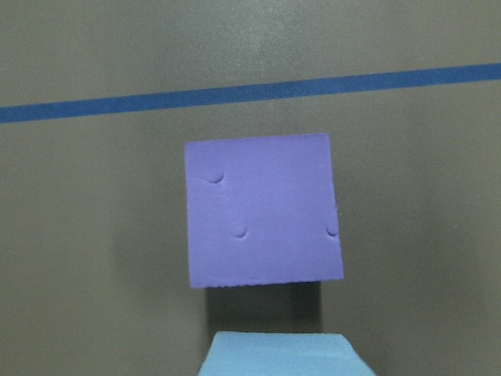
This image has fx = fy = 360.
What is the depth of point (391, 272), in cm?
19.9
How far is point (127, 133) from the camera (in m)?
0.21
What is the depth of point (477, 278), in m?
0.20
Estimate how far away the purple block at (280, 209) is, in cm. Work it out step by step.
Physical size ≈ 6.0 cm
Edge pixels: (188, 215), (336, 206)
Size in pixels = sqrt((336 - 188)^2 + (215 - 206)^2) = 148 px
Depth = focal length * physical size / size in pixels = 360 * 6.0 / 148 = 14.6 cm
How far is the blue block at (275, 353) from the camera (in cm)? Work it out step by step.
Physical size ≈ 5.8 cm
Edge pixels: (208, 353), (355, 353)
Size in pixels = 355 - 208 = 147 px
Depth = focal length * physical size / size in pixels = 360 * 5.8 / 147 = 14.2 cm
